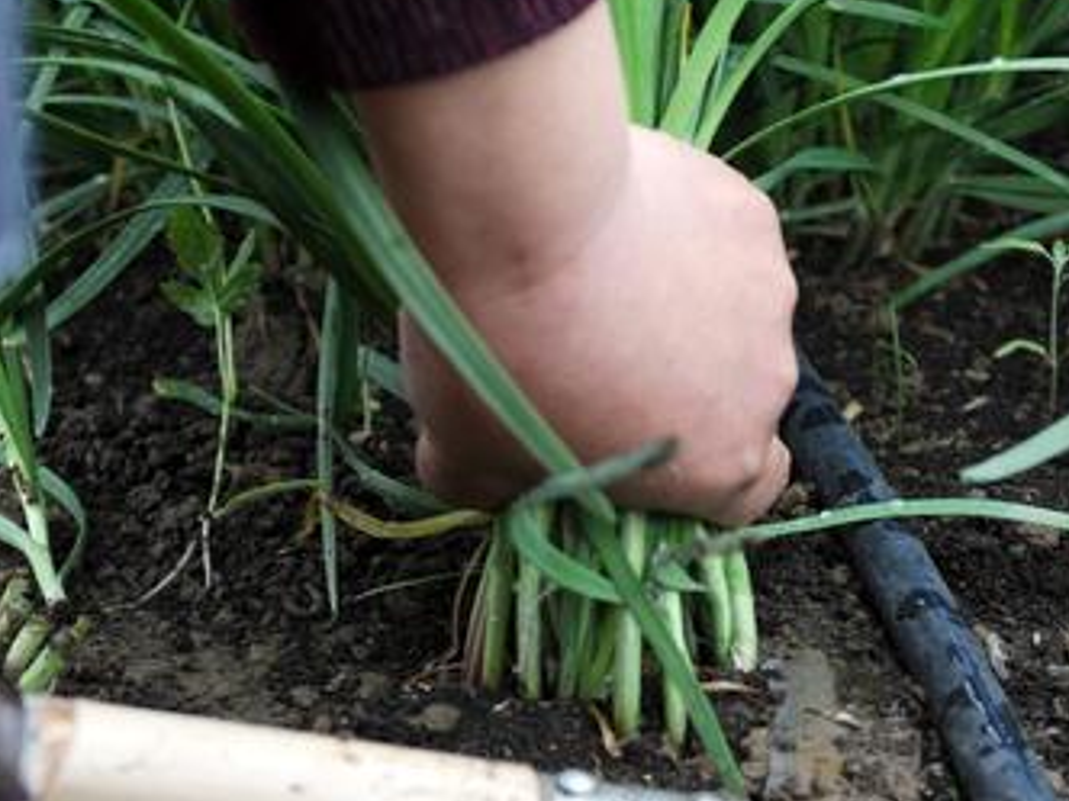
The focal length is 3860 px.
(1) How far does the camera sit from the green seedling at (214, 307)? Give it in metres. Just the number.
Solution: 1.051
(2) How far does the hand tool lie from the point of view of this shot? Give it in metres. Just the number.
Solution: 0.863
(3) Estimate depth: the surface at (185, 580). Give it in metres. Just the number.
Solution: 1.060
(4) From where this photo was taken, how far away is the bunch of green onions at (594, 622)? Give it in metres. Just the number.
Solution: 0.977
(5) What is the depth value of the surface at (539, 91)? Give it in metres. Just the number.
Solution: 0.857
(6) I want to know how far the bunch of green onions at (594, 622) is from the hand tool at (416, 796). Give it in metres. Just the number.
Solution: 0.125
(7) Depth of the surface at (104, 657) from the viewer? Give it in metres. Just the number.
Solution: 1.027
